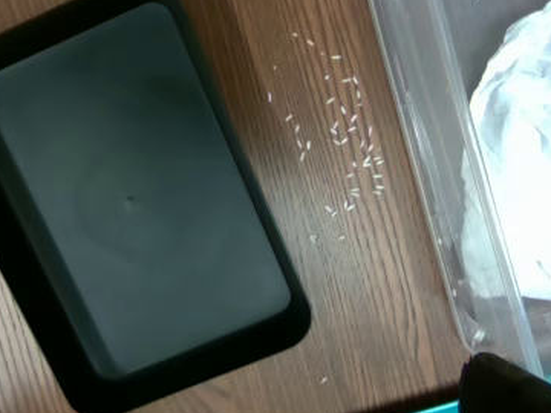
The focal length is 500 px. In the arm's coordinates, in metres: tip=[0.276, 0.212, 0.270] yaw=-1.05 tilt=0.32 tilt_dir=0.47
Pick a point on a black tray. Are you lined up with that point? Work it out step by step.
Black tray: pixel (80, 127)
Going straight down, the gripper lands at: (219, 192)
Error right in the image ≈ -0.103 m
Error up in the image ≈ 0.046 m
Image right, in the arm's axes = (cos(yaw), sin(yaw)) = (cos(-1.05), sin(-1.05)) = (0.498, -0.867)
Image up, in the arm's axes = (-sin(yaw), cos(yaw)) = (0.867, 0.498)
Move = error right * image right + error up * image up = -0.103 * (0.498, -0.867) + 0.046 * (0.867, 0.498) = (-0.011, 0.112) m
New position = tip + move = (0.276, 0.212) + (-0.011, 0.112) = (0.265, 0.324) m
Length of the move = sqrt((-0.011)^2 + 0.112^2) = 0.113 m
Lined up (within 0.02 m)? 0.113 >= 0.02, so no
